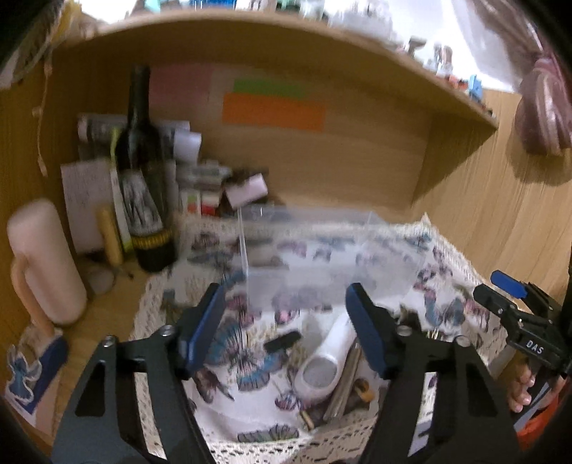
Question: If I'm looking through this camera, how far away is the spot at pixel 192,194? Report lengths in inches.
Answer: about 12.7 in

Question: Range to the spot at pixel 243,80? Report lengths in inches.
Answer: about 13.5 in

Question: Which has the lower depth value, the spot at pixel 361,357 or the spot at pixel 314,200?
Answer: the spot at pixel 361,357

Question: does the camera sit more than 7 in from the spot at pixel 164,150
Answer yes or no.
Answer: yes

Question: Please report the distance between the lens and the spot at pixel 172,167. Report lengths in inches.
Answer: about 10.9 in

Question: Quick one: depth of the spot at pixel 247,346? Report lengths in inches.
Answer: about 8.3 in

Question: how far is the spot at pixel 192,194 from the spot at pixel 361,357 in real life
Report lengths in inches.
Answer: about 13.0 in

